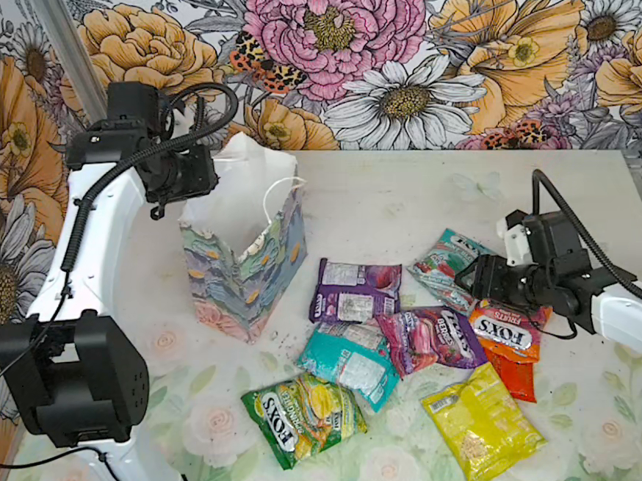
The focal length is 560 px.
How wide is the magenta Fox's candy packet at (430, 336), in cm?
10.0
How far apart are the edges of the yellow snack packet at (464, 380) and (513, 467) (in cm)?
13.7
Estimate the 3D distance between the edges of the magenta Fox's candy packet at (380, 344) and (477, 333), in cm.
16.4
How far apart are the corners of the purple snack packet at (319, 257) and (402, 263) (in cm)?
15.3
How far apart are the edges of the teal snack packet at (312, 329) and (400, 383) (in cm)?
17.0
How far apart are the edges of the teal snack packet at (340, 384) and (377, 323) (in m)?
0.131
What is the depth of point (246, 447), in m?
0.846
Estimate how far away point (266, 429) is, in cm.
83.5
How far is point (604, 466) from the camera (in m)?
0.826
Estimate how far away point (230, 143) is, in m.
0.895
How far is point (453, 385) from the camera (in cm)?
89.8
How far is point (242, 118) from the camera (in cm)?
120.3
